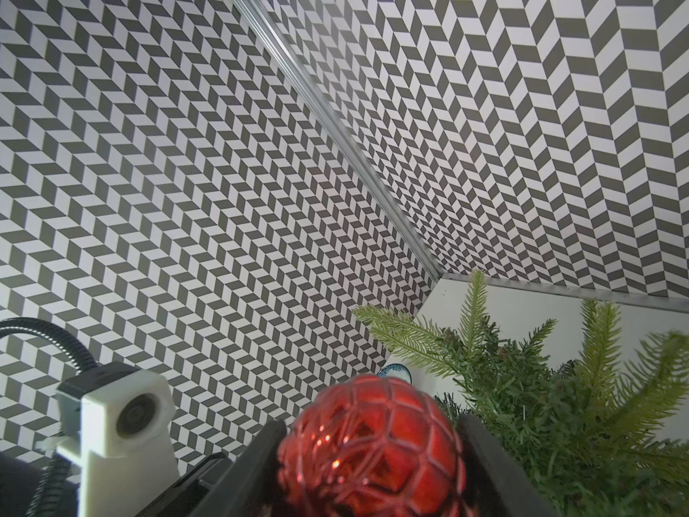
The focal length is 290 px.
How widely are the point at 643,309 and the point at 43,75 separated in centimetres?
102.2

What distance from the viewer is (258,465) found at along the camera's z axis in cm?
7.0

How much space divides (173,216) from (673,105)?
72.9cm

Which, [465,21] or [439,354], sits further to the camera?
[465,21]

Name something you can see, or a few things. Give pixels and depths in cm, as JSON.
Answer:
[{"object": "red ornament", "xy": [370, 447], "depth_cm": 6.6}]

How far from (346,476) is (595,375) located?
0.190m

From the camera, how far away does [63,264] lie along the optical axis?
1.573 feet

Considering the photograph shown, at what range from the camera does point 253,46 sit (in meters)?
0.618

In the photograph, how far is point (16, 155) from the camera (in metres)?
0.443

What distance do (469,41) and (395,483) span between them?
1.610ft

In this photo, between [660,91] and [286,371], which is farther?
[286,371]

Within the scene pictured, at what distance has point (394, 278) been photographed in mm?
869

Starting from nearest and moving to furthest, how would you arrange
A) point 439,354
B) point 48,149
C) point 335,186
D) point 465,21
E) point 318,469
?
point 318,469 < point 439,354 < point 465,21 < point 48,149 < point 335,186

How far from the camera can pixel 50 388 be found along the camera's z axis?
0.478 meters

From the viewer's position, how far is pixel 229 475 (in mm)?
67

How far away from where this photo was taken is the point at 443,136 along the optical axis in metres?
0.538

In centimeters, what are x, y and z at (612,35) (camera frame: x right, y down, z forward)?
(27.9, -21.8, 30.9)

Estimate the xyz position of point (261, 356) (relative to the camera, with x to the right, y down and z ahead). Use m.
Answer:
(-0.192, 0.214, 0.667)
